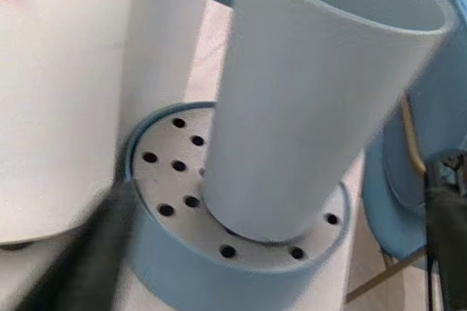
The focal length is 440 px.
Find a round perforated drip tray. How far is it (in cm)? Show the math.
Position in the image: (224, 277)
Opposite edges: (127, 165), (309, 278)
Size in the image = sqrt((309 - 127)^2 + (278 - 165)^2) = 214 px
Actual size: about 10.8 cm
Depth = focal length * actual size / size in the image = 440 * 10.8 / 214 = 22.2 cm
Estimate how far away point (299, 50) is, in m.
0.144
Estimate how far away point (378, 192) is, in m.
0.954
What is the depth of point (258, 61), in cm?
15.7
